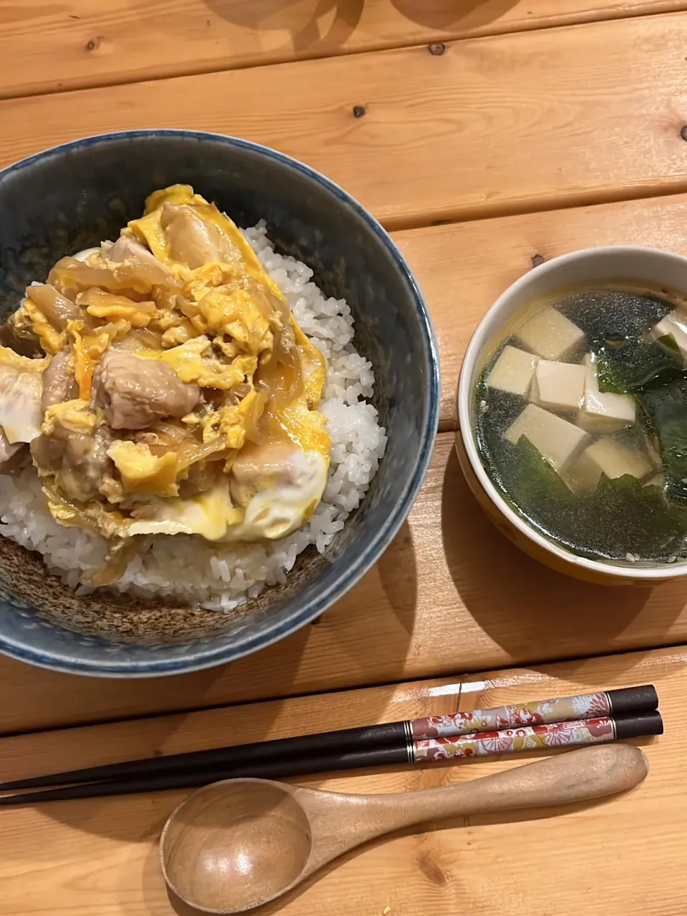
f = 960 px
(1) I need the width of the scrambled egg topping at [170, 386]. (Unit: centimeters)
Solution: 9.9 centimeters
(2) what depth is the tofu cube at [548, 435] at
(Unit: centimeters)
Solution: 33.2 centimeters
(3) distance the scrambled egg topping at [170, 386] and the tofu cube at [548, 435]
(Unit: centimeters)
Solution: 13.2 centimeters
